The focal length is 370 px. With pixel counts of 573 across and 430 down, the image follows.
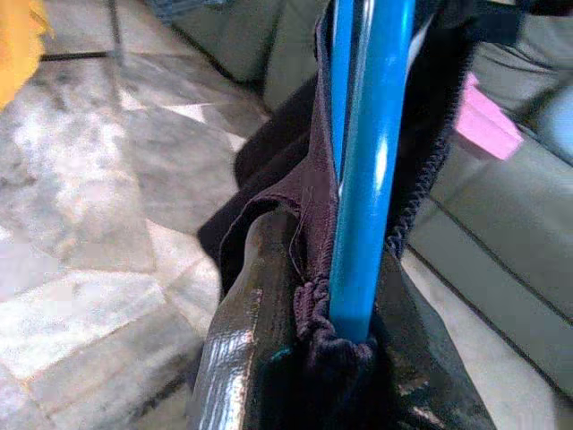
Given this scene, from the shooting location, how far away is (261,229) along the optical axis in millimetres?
85

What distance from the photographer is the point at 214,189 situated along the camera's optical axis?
1009 mm

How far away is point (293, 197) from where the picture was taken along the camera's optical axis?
0.317 feet

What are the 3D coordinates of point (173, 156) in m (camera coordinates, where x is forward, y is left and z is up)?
(1.026, 0.331, 0.164)

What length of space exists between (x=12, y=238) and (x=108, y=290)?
21.8 cm

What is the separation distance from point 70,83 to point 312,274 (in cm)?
123.6

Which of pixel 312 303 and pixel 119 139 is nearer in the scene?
pixel 312 303

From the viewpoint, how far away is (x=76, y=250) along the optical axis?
752 mm

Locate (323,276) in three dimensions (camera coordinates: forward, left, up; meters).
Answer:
(0.063, -0.006, -0.011)

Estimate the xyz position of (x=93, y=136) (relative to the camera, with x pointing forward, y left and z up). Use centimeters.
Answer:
(95.3, 52.1, 20.6)

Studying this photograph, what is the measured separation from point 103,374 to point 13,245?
320 mm

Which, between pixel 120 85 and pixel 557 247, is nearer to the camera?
pixel 557 247

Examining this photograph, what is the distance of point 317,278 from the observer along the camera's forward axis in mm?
64

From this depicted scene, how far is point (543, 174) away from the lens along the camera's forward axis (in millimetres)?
876

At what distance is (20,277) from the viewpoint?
2.226 ft

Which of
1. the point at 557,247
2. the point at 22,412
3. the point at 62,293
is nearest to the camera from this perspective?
the point at 22,412

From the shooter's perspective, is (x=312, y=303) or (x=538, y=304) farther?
(x=538, y=304)

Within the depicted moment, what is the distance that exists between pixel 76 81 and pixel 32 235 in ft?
1.810

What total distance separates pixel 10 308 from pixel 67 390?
18.5 centimetres

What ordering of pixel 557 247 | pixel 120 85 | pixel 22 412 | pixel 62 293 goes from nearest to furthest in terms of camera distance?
pixel 22 412, pixel 62 293, pixel 557 247, pixel 120 85

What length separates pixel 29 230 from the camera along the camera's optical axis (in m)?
0.739

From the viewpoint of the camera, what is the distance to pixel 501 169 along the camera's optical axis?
0.865 m

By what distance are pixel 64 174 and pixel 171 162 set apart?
0.859 feet
